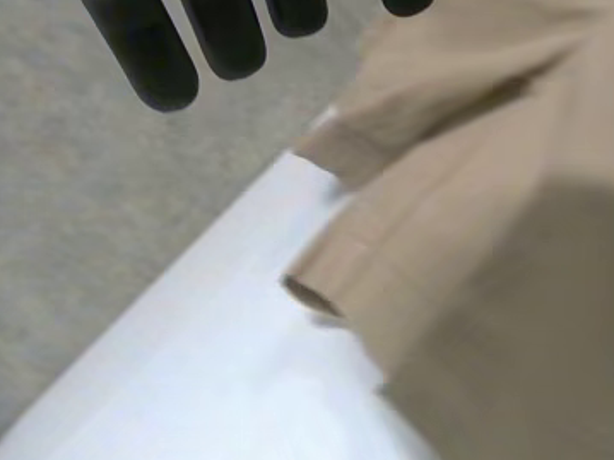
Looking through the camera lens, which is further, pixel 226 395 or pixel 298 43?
pixel 298 43

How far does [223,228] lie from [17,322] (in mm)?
215

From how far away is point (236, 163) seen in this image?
0.688m

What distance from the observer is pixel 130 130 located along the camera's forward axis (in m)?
0.657

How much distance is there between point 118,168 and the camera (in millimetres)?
664

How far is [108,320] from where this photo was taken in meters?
0.698

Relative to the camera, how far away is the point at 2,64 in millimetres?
617

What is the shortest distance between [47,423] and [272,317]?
0.994ft

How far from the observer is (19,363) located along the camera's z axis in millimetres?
691

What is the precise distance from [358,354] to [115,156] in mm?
416

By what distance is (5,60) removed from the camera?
61.7cm

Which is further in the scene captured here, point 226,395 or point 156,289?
point 156,289

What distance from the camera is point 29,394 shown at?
70.0 cm

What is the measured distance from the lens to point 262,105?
68.0cm

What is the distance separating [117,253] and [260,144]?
0.577 ft

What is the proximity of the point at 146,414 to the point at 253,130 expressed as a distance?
315 millimetres

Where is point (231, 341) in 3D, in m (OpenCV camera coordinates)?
(-0.047, 0.070, 0.445)

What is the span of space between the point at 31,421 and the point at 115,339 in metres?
0.110

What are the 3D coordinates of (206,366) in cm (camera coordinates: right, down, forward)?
(-6.2, 8.6, 44.4)

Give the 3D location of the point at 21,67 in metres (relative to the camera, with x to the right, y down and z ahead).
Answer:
(-0.254, -0.147, 0.620)
